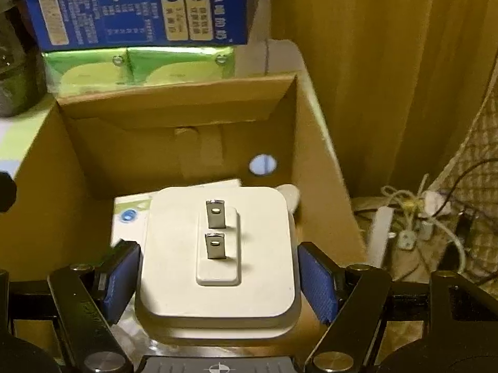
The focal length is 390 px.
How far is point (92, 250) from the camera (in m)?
0.339
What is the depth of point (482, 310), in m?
0.066
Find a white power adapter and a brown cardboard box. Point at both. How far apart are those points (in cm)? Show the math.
White power adapter: pixel (218, 281), depth ≈ 11.2 cm
Brown cardboard box: pixel (99, 149), depth ≈ 34.3 cm
Offset in the image plane ≈ 11.6 cm
Depth offset = 34.3 − 11.2 = 23.1 cm
Straight-line distance = √(offset in the image plane² + depth offset²) = √(11.6² + 23.1²) = 25.8 cm
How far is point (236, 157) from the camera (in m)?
0.355
